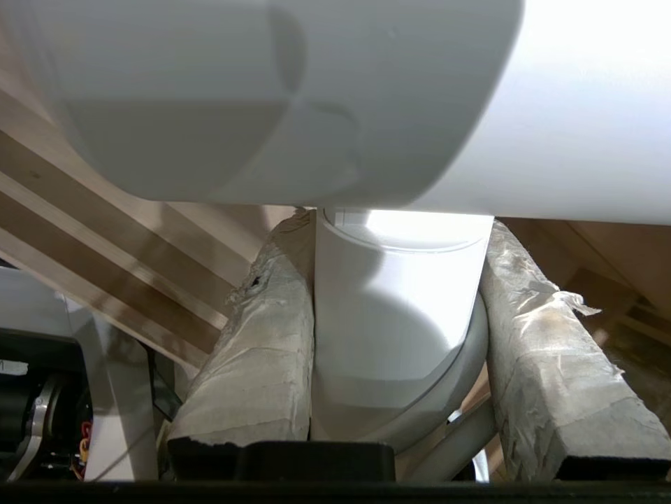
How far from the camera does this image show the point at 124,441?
2.199ft

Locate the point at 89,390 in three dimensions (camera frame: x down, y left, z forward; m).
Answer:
(0.198, 0.350, 0.653)

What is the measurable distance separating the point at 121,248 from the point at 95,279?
0.274 feet

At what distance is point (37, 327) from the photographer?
629 mm

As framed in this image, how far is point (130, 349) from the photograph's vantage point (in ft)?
2.163

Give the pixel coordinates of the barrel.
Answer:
[327,90]

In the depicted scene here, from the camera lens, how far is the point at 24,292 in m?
0.617

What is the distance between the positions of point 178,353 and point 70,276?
0.402ft

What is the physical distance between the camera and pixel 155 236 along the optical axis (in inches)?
23.50

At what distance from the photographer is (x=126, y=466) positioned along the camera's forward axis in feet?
2.221

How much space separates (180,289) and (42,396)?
302mm

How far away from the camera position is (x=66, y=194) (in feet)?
1.778

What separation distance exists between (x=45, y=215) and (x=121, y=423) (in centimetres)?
34.3

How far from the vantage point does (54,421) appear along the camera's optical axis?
659mm

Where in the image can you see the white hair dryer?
[396, 323]

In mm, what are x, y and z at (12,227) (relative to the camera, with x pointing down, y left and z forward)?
(-23, 304, 434)
